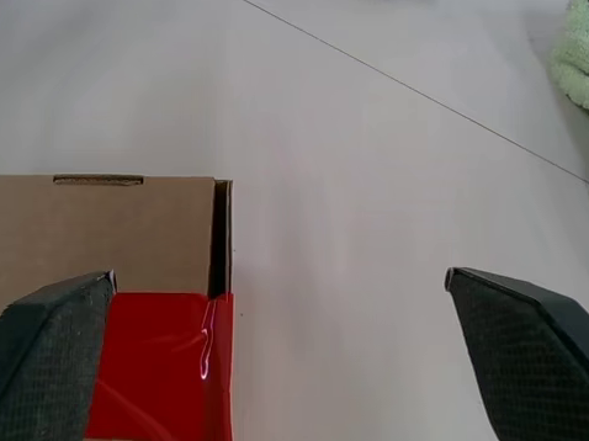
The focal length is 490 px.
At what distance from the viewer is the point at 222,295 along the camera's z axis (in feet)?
0.51

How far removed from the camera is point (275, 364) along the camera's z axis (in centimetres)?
19.8

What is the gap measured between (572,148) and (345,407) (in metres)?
0.21

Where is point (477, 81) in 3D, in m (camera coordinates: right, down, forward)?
(0.121, -0.092, 0.333)

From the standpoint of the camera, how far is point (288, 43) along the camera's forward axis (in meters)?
0.34

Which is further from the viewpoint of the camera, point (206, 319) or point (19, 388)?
point (206, 319)

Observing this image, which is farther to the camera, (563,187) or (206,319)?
(563,187)

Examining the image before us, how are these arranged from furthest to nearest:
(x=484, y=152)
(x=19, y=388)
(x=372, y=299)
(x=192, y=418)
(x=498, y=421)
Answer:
(x=484, y=152) → (x=372, y=299) → (x=192, y=418) → (x=498, y=421) → (x=19, y=388)

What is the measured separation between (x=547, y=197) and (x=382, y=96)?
0.11 meters

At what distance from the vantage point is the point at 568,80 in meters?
0.32

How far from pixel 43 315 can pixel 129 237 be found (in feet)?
0.34

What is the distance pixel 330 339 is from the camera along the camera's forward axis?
0.21 meters

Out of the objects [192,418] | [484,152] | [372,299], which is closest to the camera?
[192,418]

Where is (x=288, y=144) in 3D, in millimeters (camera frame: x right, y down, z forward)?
(-4, -43, 281)

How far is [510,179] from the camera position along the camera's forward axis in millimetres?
279

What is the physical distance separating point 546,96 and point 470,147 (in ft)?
0.26

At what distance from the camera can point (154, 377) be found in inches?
5.33

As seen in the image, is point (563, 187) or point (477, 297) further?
point (563, 187)

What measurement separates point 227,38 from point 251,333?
223mm

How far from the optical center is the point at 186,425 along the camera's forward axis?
0.13 m

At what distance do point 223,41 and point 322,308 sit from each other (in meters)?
0.21

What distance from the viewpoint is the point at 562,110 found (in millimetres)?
321

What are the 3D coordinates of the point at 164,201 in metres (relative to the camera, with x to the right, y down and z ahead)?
(-0.049, -0.007, 0.179)
